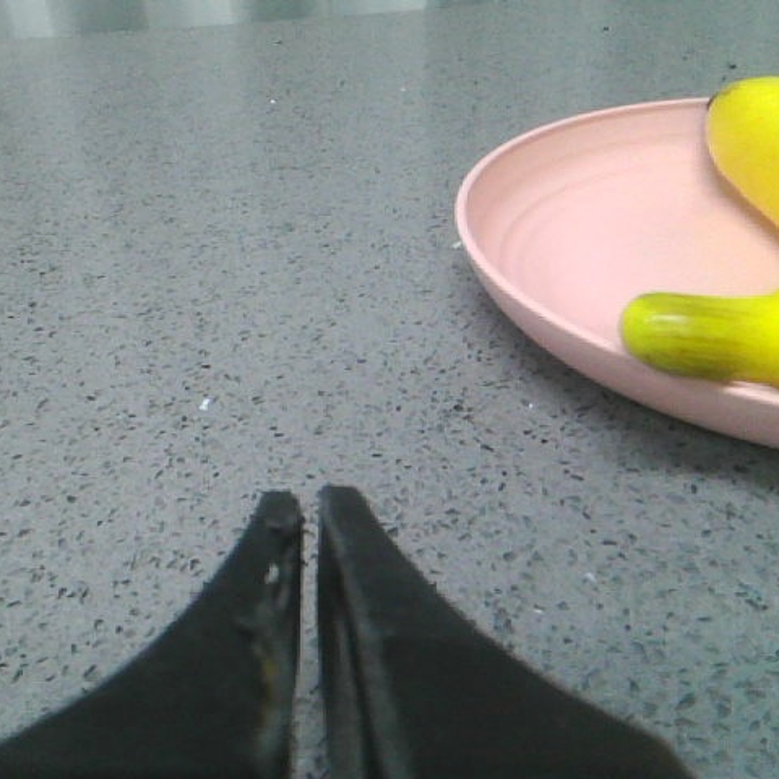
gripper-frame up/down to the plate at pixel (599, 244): up 1.2 cm
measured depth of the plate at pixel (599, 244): 27.5 cm
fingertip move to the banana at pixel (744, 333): right 8.9 cm, up 2.0 cm, forward 5.4 cm
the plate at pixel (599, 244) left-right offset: right 10.3 cm
